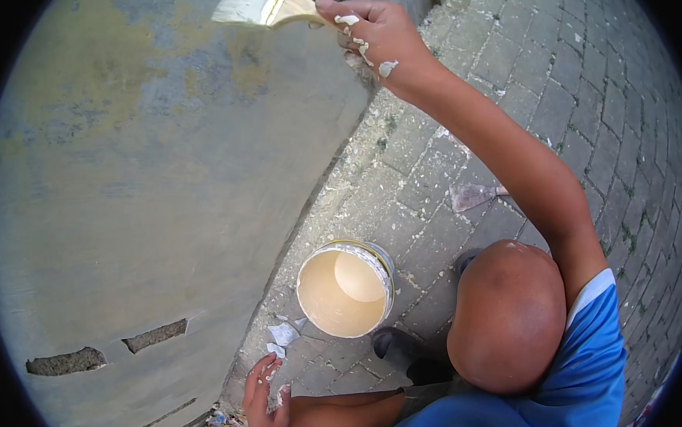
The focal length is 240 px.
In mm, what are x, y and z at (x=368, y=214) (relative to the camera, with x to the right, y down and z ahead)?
(73, 3, 621)

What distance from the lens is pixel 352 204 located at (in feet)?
2.09

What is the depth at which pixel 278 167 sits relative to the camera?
45.3 centimetres

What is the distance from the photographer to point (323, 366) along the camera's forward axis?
0.68 meters

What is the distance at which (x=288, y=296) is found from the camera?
2.336ft

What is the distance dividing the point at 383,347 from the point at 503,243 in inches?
21.14

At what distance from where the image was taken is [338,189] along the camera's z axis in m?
0.64

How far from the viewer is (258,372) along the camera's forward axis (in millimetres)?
265

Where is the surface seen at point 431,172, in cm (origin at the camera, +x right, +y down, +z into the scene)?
(22.3, -10.2, 54.9)

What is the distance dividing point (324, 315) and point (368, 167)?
1.274 ft

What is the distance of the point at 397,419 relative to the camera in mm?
287

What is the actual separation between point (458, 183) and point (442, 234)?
130 mm

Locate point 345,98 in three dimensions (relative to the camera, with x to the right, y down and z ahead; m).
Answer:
(0.009, -0.259, 0.492)

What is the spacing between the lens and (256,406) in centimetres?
22.6

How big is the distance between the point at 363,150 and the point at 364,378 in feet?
2.28

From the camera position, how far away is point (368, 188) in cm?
61.8
